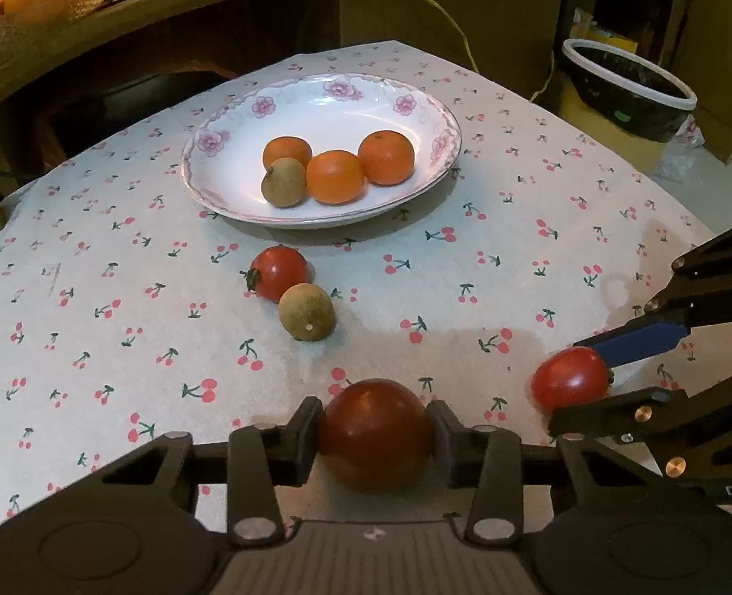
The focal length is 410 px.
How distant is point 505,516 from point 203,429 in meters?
0.141

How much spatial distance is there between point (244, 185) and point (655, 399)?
0.252m

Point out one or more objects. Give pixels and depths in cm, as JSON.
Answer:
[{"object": "white floral plate", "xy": [240, 174], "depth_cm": 25.8}, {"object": "brown longan", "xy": [283, 183], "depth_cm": 22.0}, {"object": "black bin", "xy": [627, 87], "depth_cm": 44.9}, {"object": "dark red tomato", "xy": [376, 434], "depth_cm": 12.6}, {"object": "cherry-print cloth", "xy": [507, 196], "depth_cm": 25.1}]

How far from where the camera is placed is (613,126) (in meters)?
0.516

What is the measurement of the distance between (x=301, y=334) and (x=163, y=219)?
0.471 ft

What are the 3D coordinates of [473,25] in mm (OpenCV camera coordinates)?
(150, -389, 470)

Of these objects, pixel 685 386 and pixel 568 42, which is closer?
pixel 685 386

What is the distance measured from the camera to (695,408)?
0.296 feet

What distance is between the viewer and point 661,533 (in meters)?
0.044

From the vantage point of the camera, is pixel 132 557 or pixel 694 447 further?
pixel 694 447

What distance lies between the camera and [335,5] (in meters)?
0.383

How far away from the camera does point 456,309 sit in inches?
7.86

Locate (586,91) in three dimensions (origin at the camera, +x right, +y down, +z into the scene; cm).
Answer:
(34.8, -33.2, 51.7)

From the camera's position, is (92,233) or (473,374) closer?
(473,374)

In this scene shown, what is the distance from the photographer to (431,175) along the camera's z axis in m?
0.229

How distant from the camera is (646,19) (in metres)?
0.763

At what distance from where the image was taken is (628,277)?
209mm

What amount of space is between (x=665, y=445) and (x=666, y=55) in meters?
1.370
